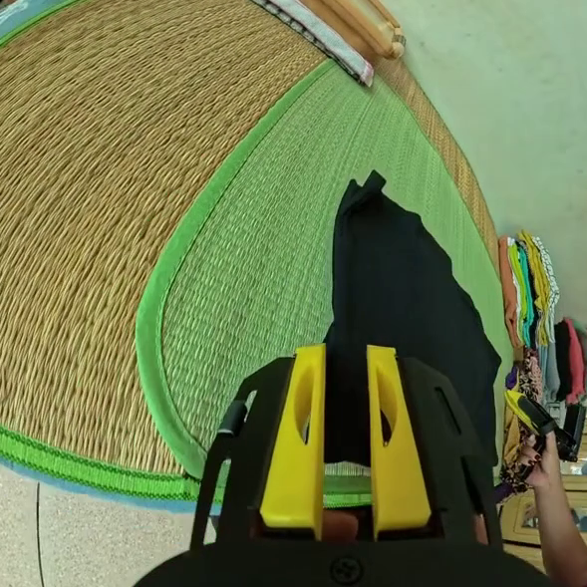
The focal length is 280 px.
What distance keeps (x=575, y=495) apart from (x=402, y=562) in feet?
7.57

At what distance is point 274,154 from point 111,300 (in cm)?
21.0

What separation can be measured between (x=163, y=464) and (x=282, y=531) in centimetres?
13.1

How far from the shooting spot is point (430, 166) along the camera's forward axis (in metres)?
0.62

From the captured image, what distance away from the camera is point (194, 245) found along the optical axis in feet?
0.67

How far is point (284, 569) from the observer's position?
3.7 centimetres

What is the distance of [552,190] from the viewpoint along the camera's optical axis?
833 millimetres

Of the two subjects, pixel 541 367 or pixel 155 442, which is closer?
pixel 155 442

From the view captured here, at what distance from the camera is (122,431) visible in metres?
0.14

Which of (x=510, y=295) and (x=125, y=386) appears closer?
(x=125, y=386)

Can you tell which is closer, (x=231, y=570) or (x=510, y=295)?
(x=231, y=570)

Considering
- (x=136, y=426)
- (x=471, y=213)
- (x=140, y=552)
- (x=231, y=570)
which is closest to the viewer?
(x=231, y=570)

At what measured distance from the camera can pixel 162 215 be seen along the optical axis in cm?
19.8

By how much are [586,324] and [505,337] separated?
1.38 m

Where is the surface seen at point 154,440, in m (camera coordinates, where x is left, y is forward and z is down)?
(0.090, 0.148, 0.084)

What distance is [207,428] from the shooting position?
0.17m

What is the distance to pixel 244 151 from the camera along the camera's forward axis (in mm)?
260

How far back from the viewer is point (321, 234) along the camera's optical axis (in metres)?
0.30

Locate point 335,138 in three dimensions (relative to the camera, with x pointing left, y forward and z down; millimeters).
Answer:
(-49, 370, -220)

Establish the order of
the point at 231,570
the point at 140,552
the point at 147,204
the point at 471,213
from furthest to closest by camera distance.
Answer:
the point at 471,213, the point at 140,552, the point at 147,204, the point at 231,570

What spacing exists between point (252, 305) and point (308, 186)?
0.16m

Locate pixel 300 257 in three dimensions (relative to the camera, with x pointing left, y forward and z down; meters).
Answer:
(-0.006, 0.274, -0.035)

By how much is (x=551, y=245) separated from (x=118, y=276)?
1.67 meters
